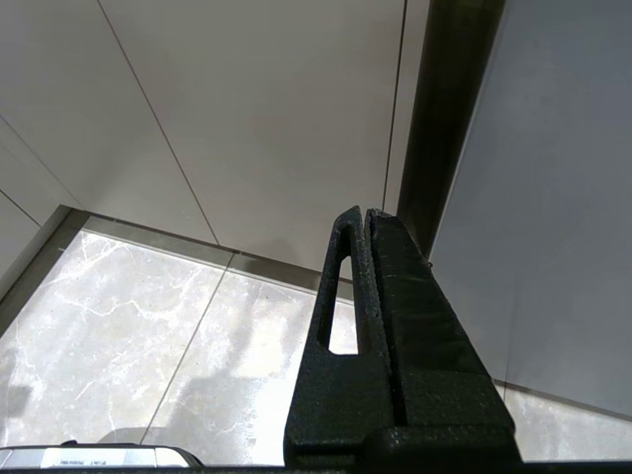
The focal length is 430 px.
Given 60 inches, is the point at (239, 224) nearer the camera than that? Write 1 for yes and 0 for no.
=> 1
Check if the point at (126, 405) is closer to camera than the point at (296, 50). Write 1 for yes and 0 for no.
=> 0
Say whether the point at (487, 205) sits closer to the lens than the point at (154, 194) does. Write 1 for yes and 0 for no.
=> 1
Which is further into the scene, the point at (81, 377) or the point at (132, 115)?
=> point at (81, 377)
What is the Euclidean distance between the point at (154, 194) and the point at (126, 405)? [inches] Just the number.
=> 16.3
